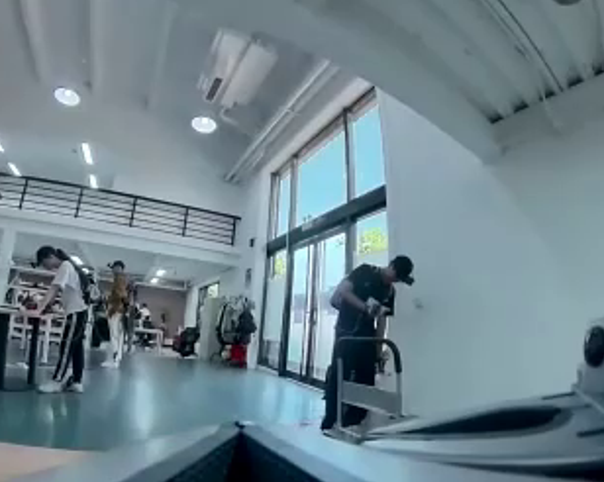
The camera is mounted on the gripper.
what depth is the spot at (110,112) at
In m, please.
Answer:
Roughly 5.40 metres.
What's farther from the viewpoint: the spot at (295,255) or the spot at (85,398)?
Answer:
The spot at (295,255).
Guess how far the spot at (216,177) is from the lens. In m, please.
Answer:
Roughly 6.54 metres.
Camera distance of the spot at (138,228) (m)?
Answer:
Roughly 5.51 metres.
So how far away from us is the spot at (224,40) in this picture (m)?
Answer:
Roughly 4.08 metres.
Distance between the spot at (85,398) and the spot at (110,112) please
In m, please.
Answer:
Roughly 5.89 metres.
